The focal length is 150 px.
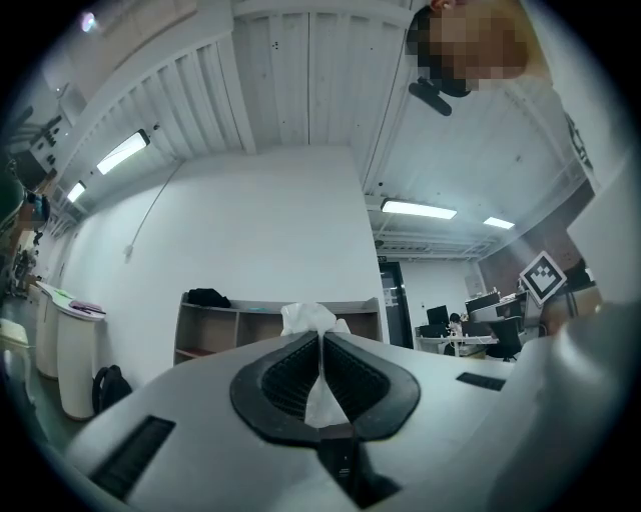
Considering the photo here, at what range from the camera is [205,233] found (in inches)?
32.94

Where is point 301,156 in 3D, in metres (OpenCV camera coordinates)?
(-0.158, -0.919, 1.236)

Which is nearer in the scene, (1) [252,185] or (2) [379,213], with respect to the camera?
(1) [252,185]

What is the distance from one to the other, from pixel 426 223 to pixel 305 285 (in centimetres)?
283.1

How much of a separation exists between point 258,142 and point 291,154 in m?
0.393

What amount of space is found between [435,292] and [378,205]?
9.836ft

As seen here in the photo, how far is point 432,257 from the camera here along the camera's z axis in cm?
337.5

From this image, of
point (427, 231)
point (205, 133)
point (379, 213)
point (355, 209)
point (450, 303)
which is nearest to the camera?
point (355, 209)

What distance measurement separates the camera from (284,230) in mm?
863

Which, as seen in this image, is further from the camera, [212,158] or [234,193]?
[212,158]

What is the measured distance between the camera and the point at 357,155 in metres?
1.474

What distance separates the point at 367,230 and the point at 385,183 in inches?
53.15

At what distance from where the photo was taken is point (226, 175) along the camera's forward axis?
1101mm

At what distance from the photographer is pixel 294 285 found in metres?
0.726

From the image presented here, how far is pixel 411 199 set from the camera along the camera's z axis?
202.3 centimetres

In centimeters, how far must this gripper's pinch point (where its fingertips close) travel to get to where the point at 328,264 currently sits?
67.4

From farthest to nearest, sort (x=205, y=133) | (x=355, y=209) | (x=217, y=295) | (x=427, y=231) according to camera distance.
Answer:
(x=427, y=231) → (x=205, y=133) → (x=355, y=209) → (x=217, y=295)

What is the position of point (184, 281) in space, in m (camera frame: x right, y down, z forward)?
(-0.774, 0.148, 0.693)

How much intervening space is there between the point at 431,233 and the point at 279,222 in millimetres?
3113

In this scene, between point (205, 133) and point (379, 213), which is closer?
point (205, 133)

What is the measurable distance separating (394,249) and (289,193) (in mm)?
3224

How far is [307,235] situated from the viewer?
2.805ft

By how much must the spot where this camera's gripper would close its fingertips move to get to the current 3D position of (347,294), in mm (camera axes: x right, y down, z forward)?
(129, 137, 609)

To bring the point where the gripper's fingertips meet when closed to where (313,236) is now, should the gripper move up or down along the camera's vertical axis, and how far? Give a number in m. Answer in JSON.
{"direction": "up", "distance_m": 0.164}

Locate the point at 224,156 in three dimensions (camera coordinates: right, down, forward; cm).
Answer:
(-99.0, -104.8, 126.0)

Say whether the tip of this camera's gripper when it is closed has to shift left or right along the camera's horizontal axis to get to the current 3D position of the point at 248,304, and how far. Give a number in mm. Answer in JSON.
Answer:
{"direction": "left", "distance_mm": 346}

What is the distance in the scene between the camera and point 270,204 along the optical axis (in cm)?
95.2
